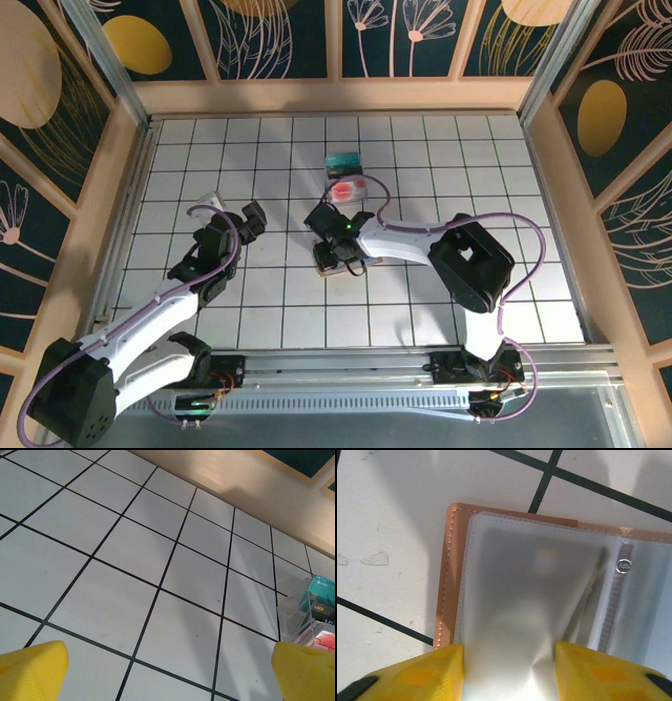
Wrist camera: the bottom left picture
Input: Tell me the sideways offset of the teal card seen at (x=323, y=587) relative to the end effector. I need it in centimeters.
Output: 23.2 centimeters to the right
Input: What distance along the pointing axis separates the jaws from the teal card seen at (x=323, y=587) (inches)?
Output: 7.9 inches
